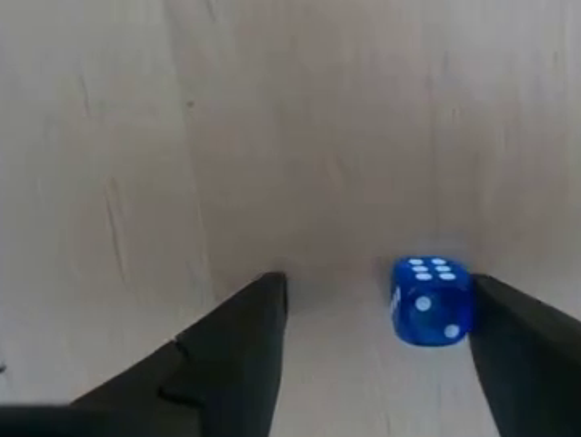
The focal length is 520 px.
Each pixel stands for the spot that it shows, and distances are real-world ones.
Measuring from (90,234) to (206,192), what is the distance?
0.075 feet

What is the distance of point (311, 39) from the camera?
8.9cm

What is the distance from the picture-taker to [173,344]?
0.075 m

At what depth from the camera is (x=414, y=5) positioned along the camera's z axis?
0.285 feet

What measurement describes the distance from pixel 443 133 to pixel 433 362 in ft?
0.160

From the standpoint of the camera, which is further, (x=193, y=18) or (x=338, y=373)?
(x=338, y=373)

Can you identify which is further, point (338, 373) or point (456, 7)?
point (338, 373)

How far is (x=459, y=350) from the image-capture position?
0.108 meters

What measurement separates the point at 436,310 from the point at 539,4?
5.7 cm

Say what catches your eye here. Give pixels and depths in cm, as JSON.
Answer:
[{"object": "small blue die", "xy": [432, 302], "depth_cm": 9.2}]

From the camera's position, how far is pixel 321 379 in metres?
0.111

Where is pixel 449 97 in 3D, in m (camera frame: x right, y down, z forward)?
(0.029, -0.022, 0.092)

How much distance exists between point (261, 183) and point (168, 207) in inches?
0.70

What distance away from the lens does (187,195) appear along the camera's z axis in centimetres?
9.8

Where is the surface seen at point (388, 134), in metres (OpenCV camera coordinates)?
(0.018, -0.015, 0.094)

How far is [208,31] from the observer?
0.089 metres

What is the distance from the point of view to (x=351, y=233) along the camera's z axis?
0.100m
